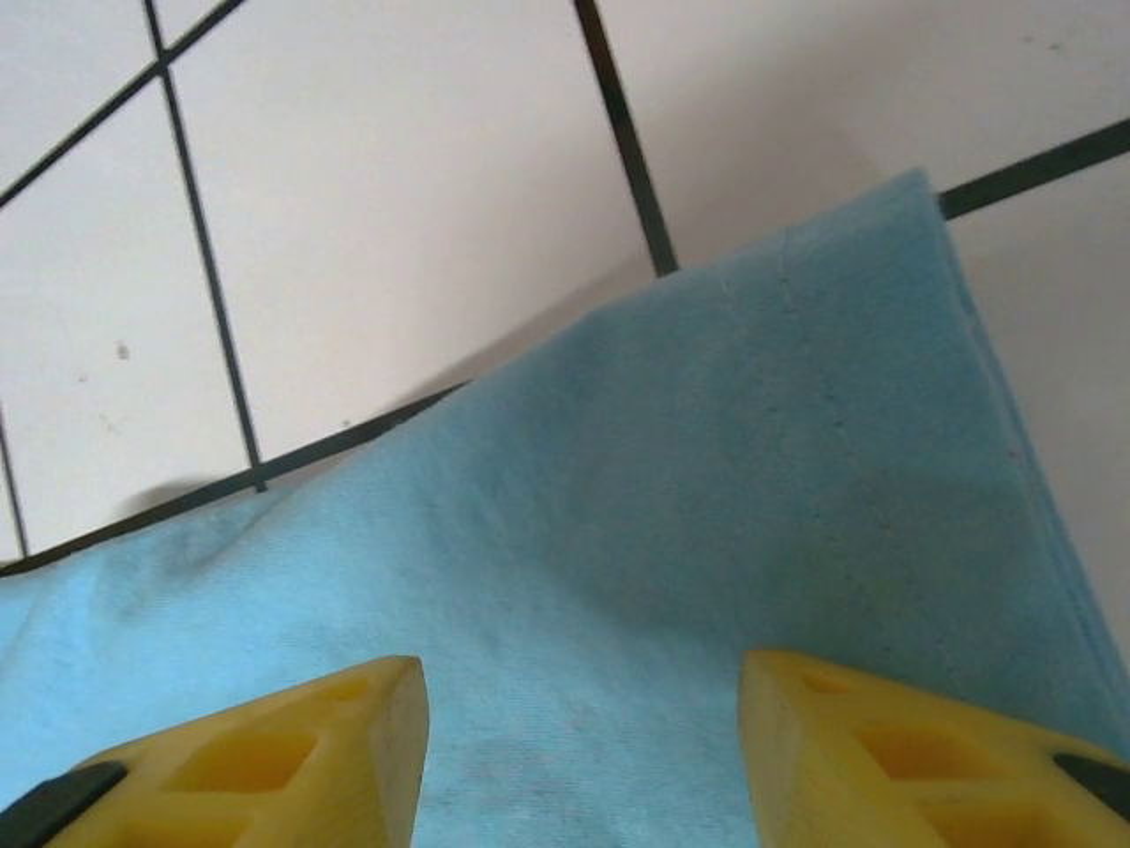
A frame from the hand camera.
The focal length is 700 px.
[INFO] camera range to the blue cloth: 9.4 cm.
